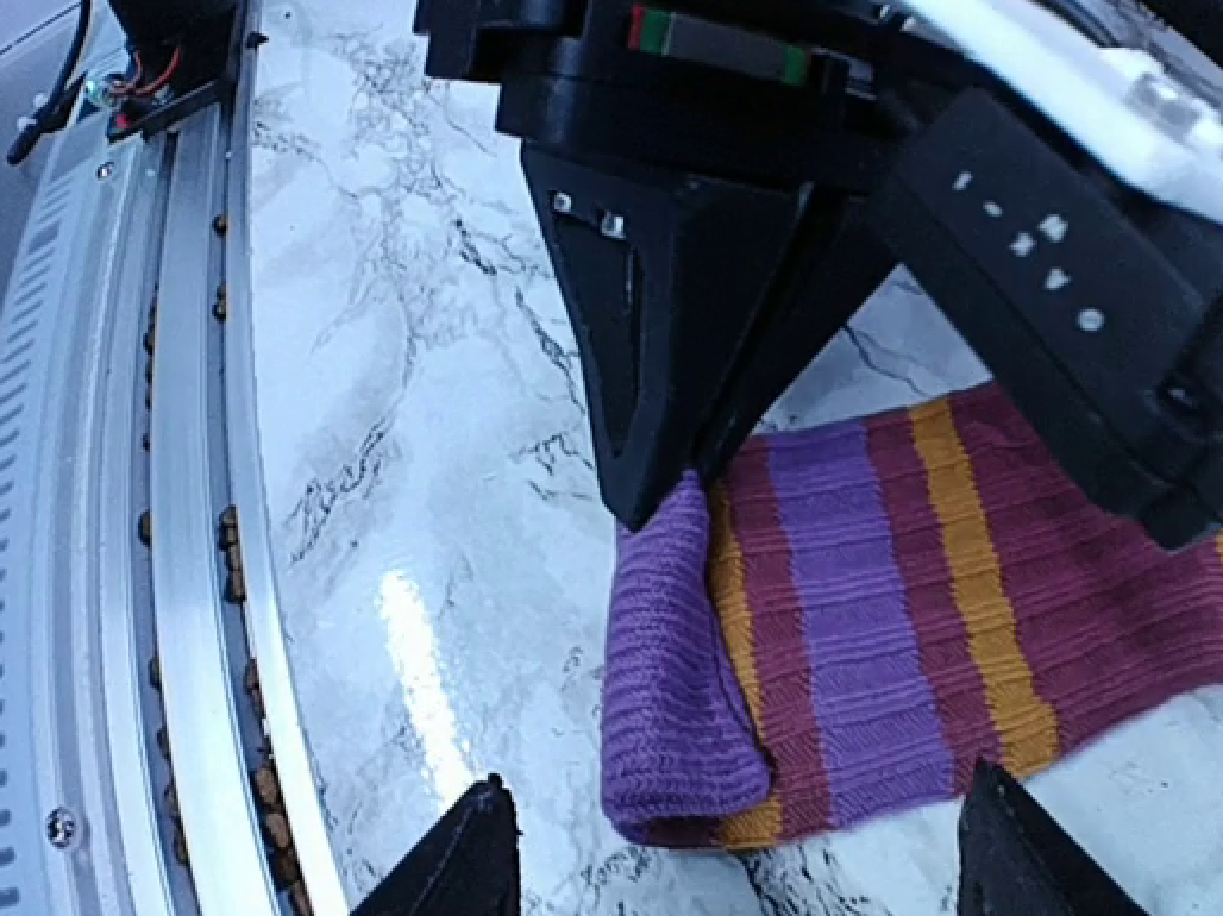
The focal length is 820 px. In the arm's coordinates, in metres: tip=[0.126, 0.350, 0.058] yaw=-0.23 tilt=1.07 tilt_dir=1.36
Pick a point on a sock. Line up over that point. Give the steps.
Sock: at (895, 605)
Going straight down, the gripper lands at: (744, 846)
Error right in the picture ≈ 0.030 m
Error up in the picture ≈ 0.046 m
Picture right, in the arm's axes = (cos(yaw), sin(yaw)) = (cos(-0.23), sin(-0.23)) = (0.974, -0.228)
Picture up, in the arm's axes = (-sin(yaw), cos(yaw)) = (0.228, 0.974)
Move = error right × picture right + error up × picture up = 0.030 × (0.974, -0.228) + 0.046 × (0.228, 0.974) = (0.040, 0.038) m
Target = tip + move = (0.126, 0.350) + (0.040, 0.038) = (0.166, 0.388) m
Length of the move = √(0.040² + 0.038²) = 0.055 m
Lined up to begin with (within 0.02 m)? 0.055 ≥ 0.02, so no
